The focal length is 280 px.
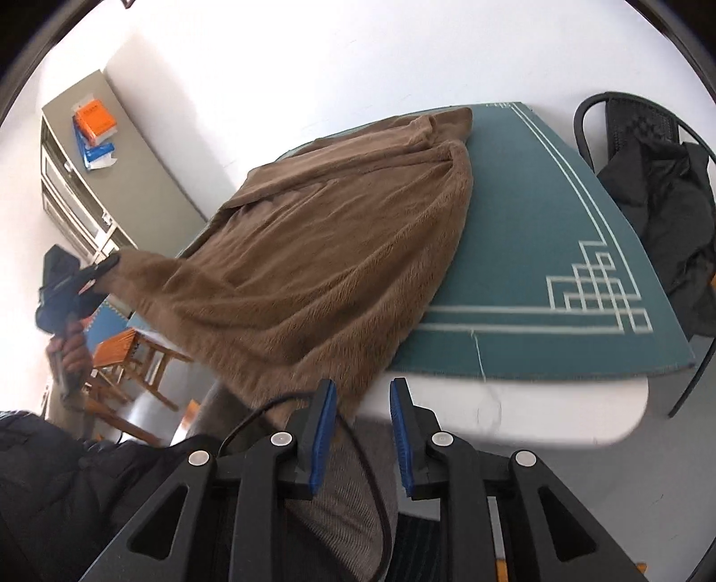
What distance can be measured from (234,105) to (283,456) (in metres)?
1.074

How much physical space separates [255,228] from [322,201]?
108 millimetres

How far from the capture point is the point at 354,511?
21.4 centimetres

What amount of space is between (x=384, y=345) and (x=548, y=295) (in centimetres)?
10.9

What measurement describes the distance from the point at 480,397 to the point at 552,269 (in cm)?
10.4

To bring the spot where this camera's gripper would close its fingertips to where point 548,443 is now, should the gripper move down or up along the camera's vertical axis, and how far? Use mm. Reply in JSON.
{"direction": "down", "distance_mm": 26}

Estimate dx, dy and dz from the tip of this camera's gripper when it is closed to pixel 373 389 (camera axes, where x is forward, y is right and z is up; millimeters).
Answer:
(25, 7, -8)

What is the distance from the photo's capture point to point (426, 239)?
0.635ft

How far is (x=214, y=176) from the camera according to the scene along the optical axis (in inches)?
38.99

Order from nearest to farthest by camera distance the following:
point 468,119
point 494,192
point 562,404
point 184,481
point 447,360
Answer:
1. point 184,481
2. point 562,404
3. point 447,360
4. point 494,192
5. point 468,119

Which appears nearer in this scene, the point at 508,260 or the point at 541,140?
the point at 508,260

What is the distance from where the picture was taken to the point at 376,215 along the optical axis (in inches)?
10.21

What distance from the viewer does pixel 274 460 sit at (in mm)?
65

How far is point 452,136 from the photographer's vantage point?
0.306m

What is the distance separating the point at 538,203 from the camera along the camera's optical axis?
199 millimetres

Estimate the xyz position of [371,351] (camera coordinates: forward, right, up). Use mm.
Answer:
(157, 6, -22)

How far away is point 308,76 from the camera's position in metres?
0.591

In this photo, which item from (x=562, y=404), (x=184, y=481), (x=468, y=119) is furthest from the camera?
(x=468, y=119)

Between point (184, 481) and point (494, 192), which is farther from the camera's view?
point (494, 192)

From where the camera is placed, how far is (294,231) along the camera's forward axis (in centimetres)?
30.0

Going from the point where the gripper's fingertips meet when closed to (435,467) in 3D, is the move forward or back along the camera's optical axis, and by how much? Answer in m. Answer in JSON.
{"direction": "back", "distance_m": 0.062}

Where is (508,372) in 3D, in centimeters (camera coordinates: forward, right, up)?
(12.7, 7.7, -3.1)

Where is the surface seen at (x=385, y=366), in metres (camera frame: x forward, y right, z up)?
(0.157, 0.015, -0.032)

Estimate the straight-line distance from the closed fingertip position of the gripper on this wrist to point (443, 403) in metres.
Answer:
0.043

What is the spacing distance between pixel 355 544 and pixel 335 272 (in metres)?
0.249

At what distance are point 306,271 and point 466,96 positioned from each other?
0.710 metres

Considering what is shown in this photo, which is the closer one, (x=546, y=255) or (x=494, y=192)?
(x=546, y=255)
